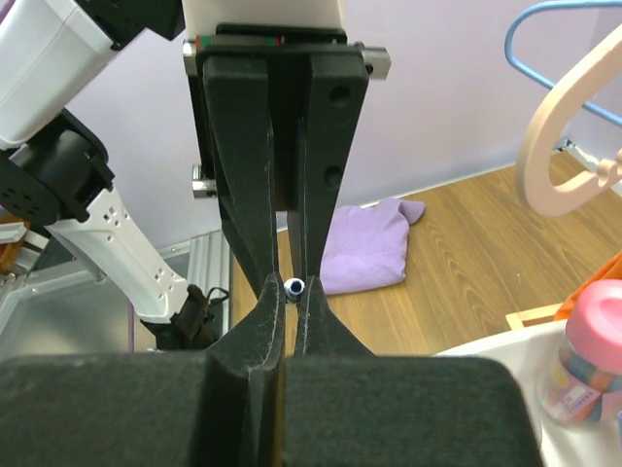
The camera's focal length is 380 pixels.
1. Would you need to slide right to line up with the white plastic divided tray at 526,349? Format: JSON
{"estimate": true}
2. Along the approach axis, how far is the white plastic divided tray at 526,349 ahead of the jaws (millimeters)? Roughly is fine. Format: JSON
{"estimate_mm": 28}
